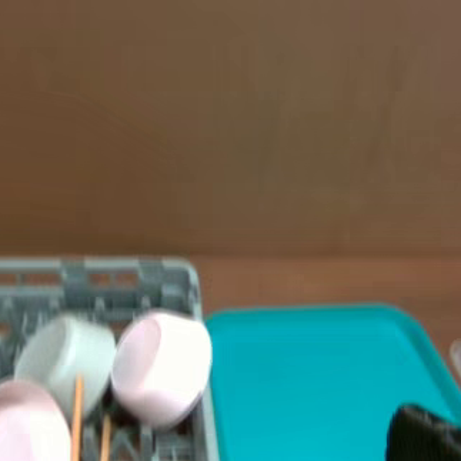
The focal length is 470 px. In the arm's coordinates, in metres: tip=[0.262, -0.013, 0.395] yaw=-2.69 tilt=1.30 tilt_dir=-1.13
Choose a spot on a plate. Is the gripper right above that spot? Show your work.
Plate: at (3, 450)
Going straight down, the gripper lands: below the picture
Offset right in the picture ≈ -0.112 m
Offset up in the picture ≈ 0.119 m
Picture right, in the arm's axes = (cos(yaw), sin(yaw)) = (cos(-2.69), sin(-2.69)) = (-0.900, -0.436)
Picture up, in the arm's axes = (-sin(yaw), cos(yaw)) = (0.436, -0.900)
Move = offset right × picture right + offset up × picture up = -0.112 × (-0.900, -0.436) + 0.119 × (0.436, -0.900) = (0.153, -0.058) m
Goal = tip + move = (0.262, -0.013) + (0.153, -0.058) = (0.415, -0.071) m
Length of the move = √(0.153² + (-0.058)²) = 0.164 m
Lined up (within 0.02 m)? 0.164 ≥ 0.02, so no
